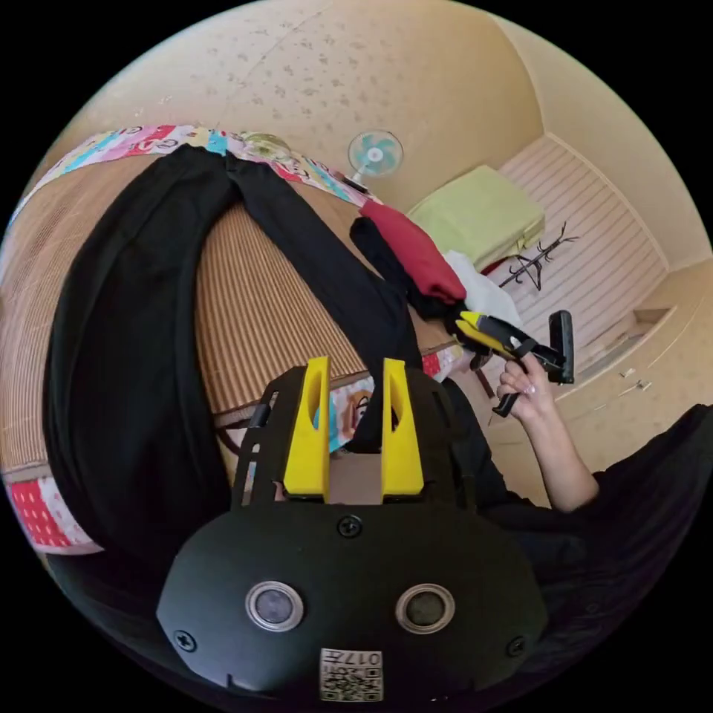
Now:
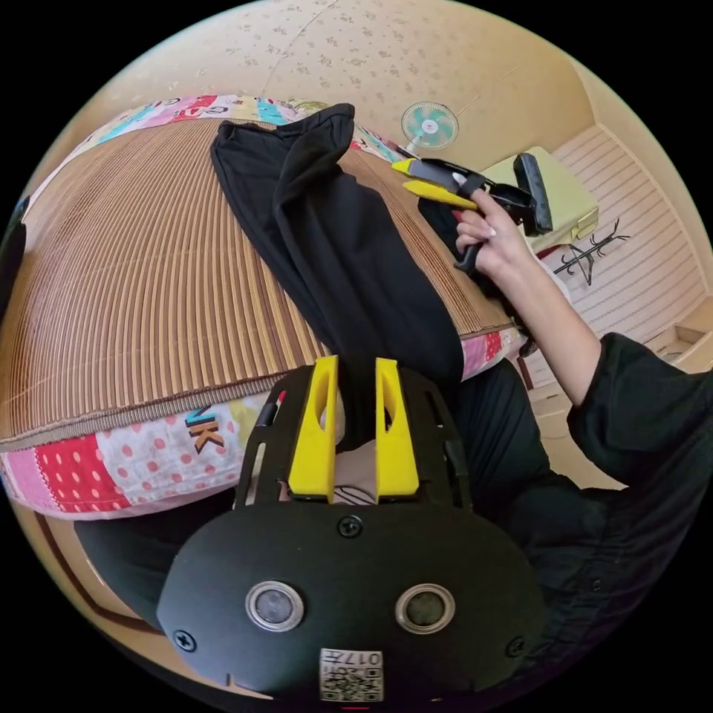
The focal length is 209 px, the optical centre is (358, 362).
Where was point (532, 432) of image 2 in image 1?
[480, 449]
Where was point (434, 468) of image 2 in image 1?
on the gripper
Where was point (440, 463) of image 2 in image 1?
on the gripper
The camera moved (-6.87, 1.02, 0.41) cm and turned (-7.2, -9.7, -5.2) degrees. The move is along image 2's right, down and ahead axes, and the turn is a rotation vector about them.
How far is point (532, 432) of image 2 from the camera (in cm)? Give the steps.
Same point in image 1: (480, 449)
Lens distortion: too large to triangulate
Estimated depth ≈ 31.8 cm
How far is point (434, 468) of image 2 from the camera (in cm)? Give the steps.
Same point in image 1: it moves with the camera, so can't triangulate
Estimated depth ≈ 6.6 cm
